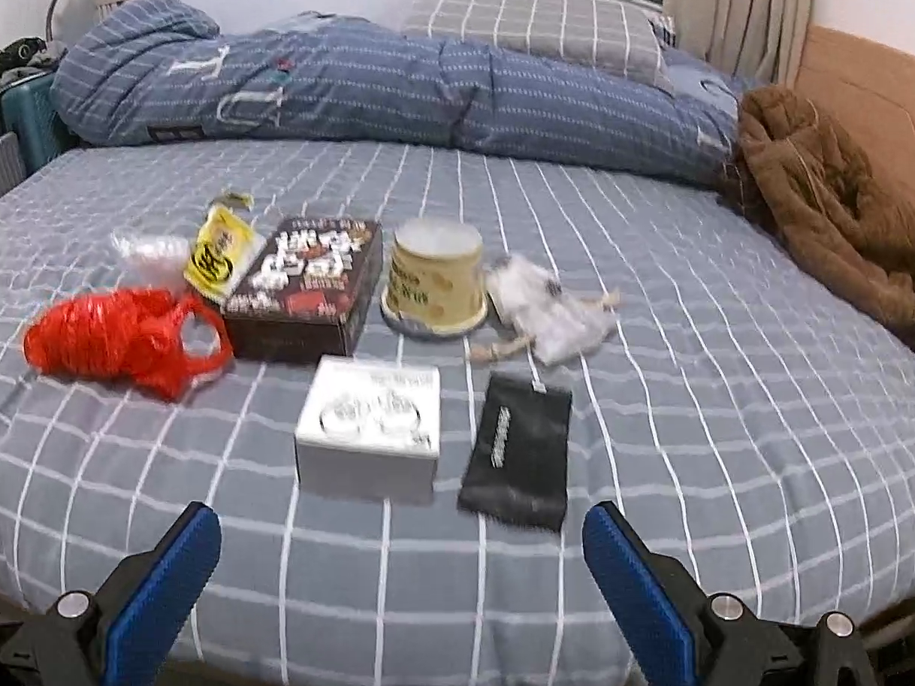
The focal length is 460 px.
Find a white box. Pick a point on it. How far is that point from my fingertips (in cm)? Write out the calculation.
Where the fingertips would meet: at (409, 510), depth ~ 12.9 cm
White box: at (368, 430), depth ~ 22.4 cm
Forward = object depth - fingertip depth = 22.4 - 12.9 = 9.5 cm
Right of the fingertips ~ -1.9 cm
Down from the fingertips ~ -1.3 cm
Straight-line distance = sqrt(forward**2 + right**2 + down**2) = sqrt(9.5**2 + (-1.9)**2 + (-1.3)**2) = 9.8 cm
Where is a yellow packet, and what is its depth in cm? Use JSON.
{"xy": [218, 258], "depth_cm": 36.9}
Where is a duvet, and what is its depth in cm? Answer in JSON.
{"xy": [394, 89], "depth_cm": 71.7}
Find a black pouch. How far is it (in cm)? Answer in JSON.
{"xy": [518, 453], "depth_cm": 26.3}
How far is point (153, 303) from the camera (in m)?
0.30
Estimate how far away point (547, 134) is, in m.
0.75
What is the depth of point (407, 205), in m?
0.56
